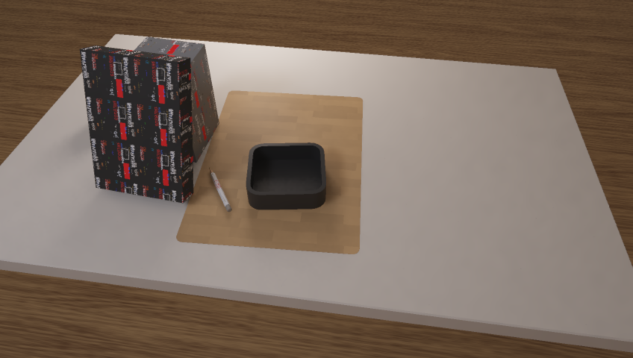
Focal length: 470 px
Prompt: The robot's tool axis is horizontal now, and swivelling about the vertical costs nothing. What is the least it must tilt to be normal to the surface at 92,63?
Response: Around 22°.

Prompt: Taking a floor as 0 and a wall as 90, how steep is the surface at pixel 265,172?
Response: Around 0°.

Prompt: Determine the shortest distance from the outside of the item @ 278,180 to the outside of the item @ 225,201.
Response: Around 28 mm.

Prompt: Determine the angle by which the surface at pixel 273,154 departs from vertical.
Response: Around 0°.

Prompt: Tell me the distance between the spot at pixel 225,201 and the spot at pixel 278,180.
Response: Around 92 mm.

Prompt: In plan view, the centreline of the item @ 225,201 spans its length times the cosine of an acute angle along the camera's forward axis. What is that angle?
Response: Around 27°.

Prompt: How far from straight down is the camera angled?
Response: Around 44°.

